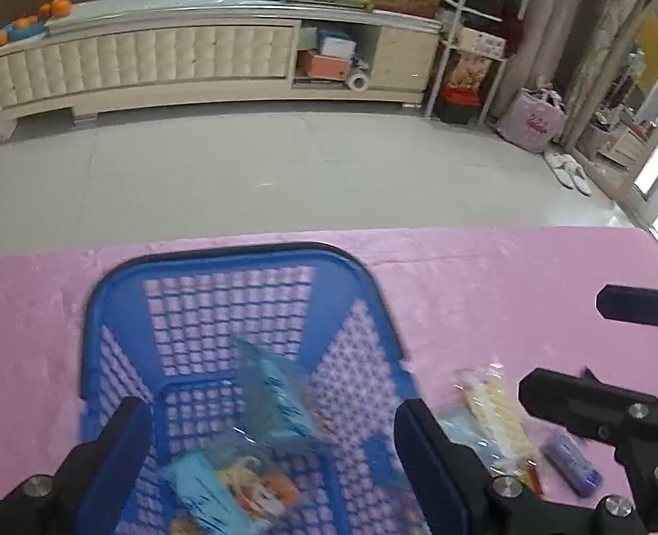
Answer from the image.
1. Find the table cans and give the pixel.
I don't see any table cans in this image.
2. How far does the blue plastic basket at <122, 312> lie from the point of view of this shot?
218 millimetres
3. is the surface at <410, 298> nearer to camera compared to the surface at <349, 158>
Yes
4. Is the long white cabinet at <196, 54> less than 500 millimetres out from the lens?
No
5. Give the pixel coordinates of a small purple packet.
<570, 461>
